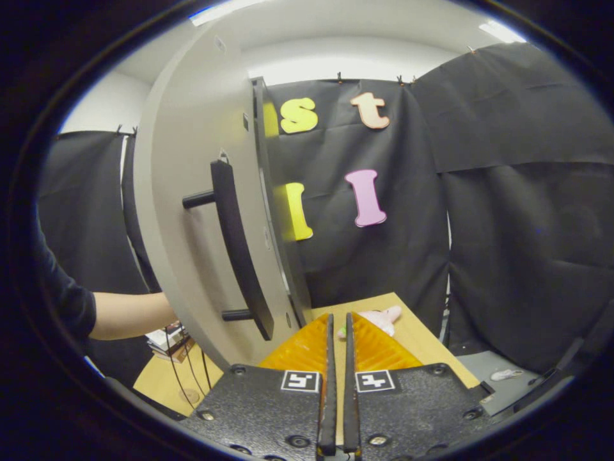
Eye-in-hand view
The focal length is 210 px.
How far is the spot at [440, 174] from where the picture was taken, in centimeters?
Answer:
96.4 centimeters.
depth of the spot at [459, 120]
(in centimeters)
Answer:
71.2 centimeters.
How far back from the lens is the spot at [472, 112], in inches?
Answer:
24.1 inches.
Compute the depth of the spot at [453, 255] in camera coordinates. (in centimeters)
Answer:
103.9 centimeters.
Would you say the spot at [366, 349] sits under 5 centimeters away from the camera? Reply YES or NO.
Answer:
NO.
